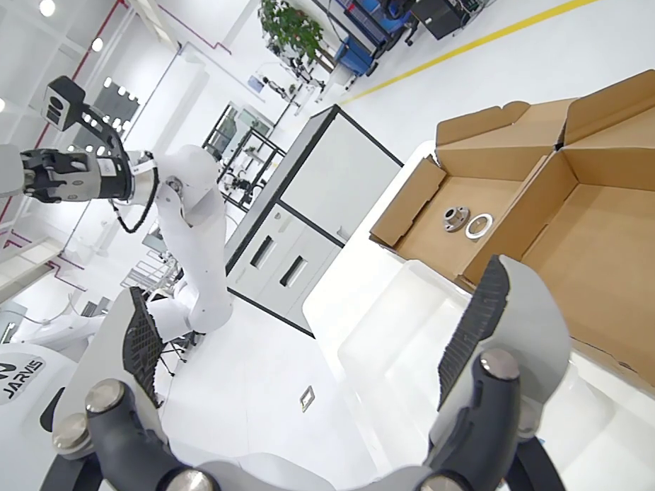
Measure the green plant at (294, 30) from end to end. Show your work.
Actual size ≈ 98.7 cm
Endpoints: (259, 10), (319, 45)
Size in the image = √((319 − 259)² + (45 − 10)²) = 69 px
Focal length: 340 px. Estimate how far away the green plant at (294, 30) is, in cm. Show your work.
Distance = focal length × actual size / size in the image = 340 × 98.7 / 69 = 486.3 cm
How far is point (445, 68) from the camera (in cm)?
311.1
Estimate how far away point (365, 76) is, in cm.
551.5
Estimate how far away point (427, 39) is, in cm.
400.7
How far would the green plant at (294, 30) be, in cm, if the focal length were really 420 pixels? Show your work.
Distance = focal length × actual size / size in the image = 420 × 98.7 / 69 = 600.8 cm
